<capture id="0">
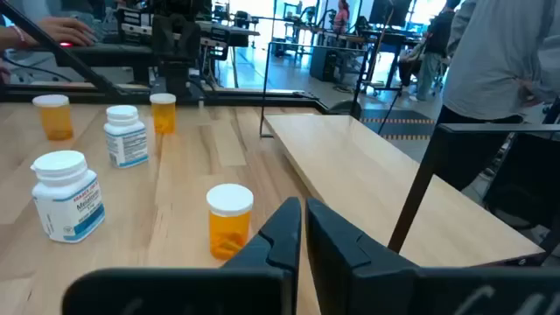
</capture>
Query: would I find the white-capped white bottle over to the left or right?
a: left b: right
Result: a: left
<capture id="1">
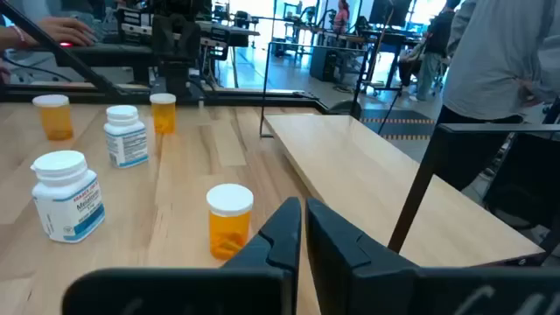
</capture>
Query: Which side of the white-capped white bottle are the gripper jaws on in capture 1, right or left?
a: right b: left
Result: a: right
